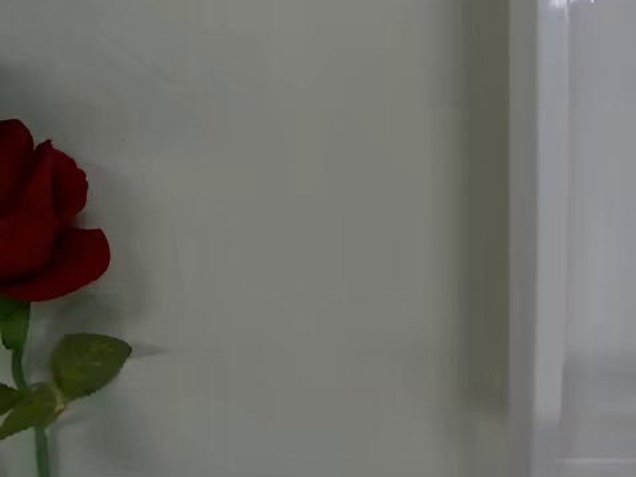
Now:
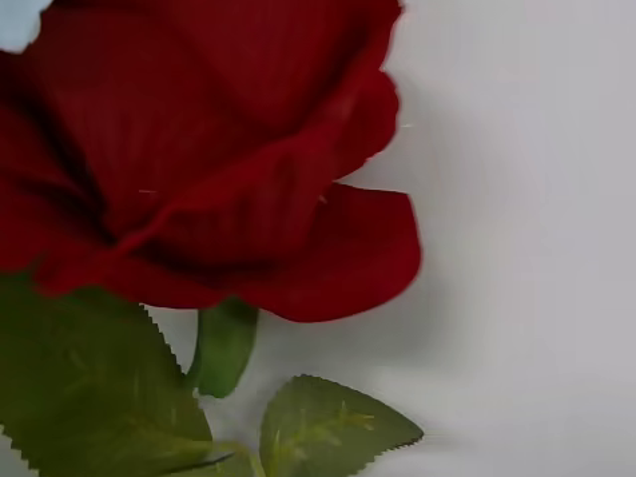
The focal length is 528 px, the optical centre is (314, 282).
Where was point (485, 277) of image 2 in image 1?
[159, 264]
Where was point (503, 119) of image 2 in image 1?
[146, 182]
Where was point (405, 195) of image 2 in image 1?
[100, 229]
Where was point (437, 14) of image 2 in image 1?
[102, 134]
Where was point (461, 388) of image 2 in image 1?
[162, 326]
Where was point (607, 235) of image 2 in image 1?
[212, 232]
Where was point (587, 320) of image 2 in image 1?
[214, 277]
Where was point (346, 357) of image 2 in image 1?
[100, 321]
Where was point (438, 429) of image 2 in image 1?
[157, 351]
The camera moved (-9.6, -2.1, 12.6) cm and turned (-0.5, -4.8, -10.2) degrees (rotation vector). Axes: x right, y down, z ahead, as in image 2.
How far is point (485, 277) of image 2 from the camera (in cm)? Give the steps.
In image 1: (159, 264)
Lens distortion: small
Without the rotation = (159, 264) rotated by (0.5, 4.8, 10.2) degrees = (212, 237)
Disparity in x = 212 - 485 = -273 px
Pixels from centre = 212 - 314 = -102 px
Depth = (focal length · move right - pixels from centre · move ahead) / disparity = (528 · (-9.6) - (-102) · 12.6) / (-273) = (-5068.8 - (-1285.2)) / (-273) = -3783.6 / (-273) = 13.9 cm
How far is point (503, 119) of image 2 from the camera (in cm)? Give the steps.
In image 1: (146, 182)
Lens distortion: small
Without the rotation = (146, 182) rotated by (0.5, 4.8, 10.2) degrees = (213, 156)
Disparity in x = 213 - 503 = -290 px
Pixels from centre = 213 - 314 = -101 px
Depth = (focal length · move right - pixels from centre · move ahead) / disparity = (528 · (-9.6) - (-101) · 12.6) / (-290) = (-5068.8 - (-1272.6)) / (-290) = -3796.2 / (-290) = 13.1 cm
